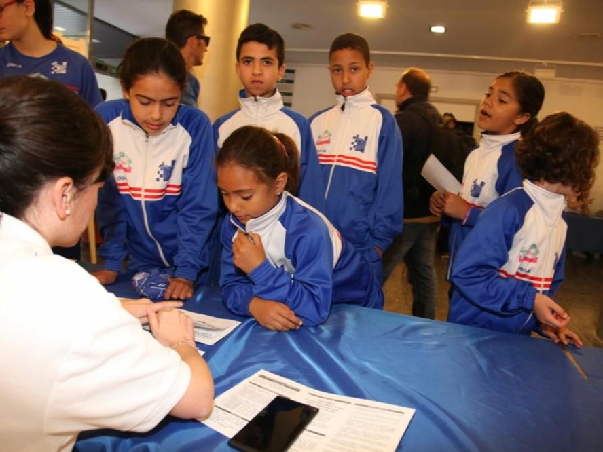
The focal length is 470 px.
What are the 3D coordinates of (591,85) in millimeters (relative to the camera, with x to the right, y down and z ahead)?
(5800, -2817, 9383)

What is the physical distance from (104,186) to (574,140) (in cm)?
178

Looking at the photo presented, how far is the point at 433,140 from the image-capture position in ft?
9.98

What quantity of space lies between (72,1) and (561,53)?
720cm

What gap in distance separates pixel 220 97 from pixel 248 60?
2129 mm

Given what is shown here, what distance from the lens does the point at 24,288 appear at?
689mm

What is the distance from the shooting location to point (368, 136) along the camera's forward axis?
2.30 m

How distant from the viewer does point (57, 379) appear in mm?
686

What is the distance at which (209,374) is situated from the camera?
0.89 metres

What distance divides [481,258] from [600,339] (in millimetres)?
3087

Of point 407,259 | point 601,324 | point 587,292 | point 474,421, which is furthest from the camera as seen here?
point 587,292

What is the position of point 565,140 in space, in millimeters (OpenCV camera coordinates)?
(943, -305, 1677)

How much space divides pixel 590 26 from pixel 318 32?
3893mm

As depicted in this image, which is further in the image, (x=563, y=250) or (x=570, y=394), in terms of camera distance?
(x=563, y=250)

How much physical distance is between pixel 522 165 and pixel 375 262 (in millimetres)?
779

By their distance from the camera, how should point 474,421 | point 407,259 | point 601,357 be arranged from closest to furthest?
1. point 474,421
2. point 601,357
3. point 407,259

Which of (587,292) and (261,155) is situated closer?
(261,155)

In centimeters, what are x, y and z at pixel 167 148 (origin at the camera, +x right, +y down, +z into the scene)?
(-53, -31, 182)

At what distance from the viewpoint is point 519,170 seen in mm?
1994

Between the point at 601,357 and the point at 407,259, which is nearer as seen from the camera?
the point at 601,357

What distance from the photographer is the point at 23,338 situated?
2.21 ft

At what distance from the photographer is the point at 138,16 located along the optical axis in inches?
313

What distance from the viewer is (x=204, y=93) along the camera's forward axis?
4.12 m
